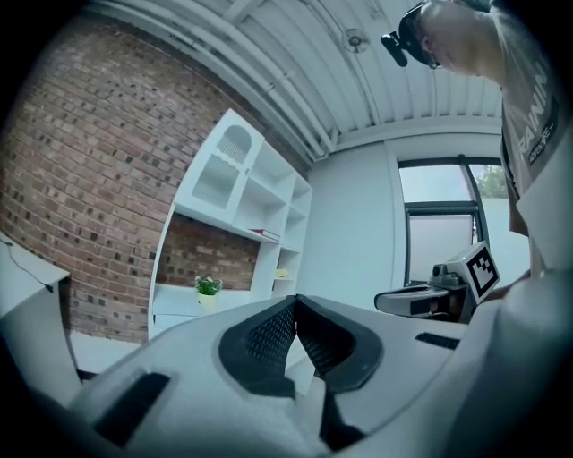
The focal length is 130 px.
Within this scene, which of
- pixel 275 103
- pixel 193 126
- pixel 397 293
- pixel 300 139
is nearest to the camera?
pixel 397 293

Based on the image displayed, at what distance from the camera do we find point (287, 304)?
9.4 cm

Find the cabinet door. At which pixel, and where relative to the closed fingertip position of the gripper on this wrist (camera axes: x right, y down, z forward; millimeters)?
(222, 170), offset (-398, -393, 592)

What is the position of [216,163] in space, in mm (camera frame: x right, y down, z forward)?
(-399, -356, 638)

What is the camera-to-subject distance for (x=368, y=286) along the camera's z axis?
1.01 metres

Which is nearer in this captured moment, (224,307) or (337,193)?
(224,307)

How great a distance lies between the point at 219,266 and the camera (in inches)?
36.00

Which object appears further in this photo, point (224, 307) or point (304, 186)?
point (304, 186)

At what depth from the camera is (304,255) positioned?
147.7cm

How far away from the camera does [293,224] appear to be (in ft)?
4.23

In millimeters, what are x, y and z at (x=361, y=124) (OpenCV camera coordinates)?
(923, -1352, 1376)

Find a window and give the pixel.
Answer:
[438, 220]

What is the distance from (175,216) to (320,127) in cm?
150.7

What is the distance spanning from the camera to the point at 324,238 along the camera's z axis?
1408 mm

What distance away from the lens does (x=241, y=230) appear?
0.76m

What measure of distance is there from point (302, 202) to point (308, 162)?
36.31 inches

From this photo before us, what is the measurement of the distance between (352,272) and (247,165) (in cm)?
118.8

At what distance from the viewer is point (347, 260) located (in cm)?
119.1

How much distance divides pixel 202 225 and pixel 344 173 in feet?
5.17
